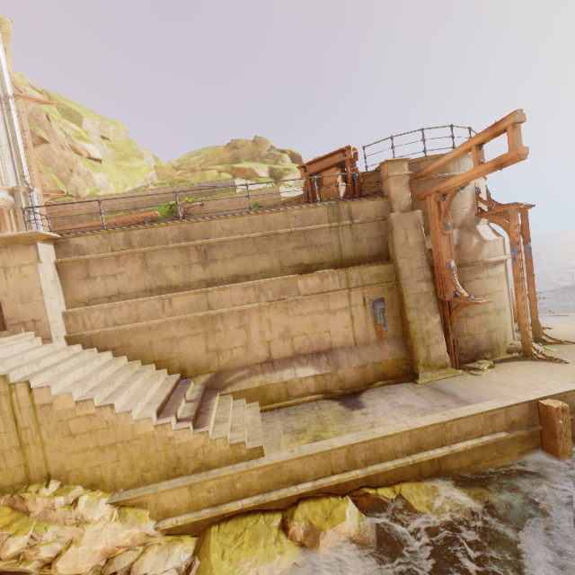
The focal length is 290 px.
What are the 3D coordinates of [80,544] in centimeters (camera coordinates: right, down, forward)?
(-376, 466, 523)

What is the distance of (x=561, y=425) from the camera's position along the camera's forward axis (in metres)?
6.69

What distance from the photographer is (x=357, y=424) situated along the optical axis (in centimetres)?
708

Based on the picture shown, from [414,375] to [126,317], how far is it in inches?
351

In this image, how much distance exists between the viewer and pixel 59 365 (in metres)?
6.50

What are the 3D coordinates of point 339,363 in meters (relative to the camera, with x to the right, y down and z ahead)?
(1.61, 2.36, 8.95)

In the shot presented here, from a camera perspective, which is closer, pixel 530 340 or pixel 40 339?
pixel 40 339

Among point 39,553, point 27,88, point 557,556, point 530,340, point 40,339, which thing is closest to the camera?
point 39,553

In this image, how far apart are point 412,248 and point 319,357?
4574 mm

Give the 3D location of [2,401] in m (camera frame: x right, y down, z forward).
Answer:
(-5.46, 2.18, 5.51)

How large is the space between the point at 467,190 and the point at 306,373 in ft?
27.0

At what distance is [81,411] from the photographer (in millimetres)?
5723

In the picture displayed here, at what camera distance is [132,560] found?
5398 millimetres

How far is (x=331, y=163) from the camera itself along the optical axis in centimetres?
1059

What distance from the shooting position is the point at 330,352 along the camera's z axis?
30.0 feet

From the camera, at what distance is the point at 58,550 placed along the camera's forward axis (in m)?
5.18

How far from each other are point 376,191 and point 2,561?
12.6 meters

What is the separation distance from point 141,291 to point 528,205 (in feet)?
43.5

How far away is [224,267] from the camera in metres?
8.80

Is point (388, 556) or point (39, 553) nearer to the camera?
point (39, 553)

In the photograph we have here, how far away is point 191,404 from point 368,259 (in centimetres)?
676

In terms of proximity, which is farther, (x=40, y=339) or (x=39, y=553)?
(x=40, y=339)

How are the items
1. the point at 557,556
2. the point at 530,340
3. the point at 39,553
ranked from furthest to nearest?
the point at 530,340 → the point at 557,556 → the point at 39,553
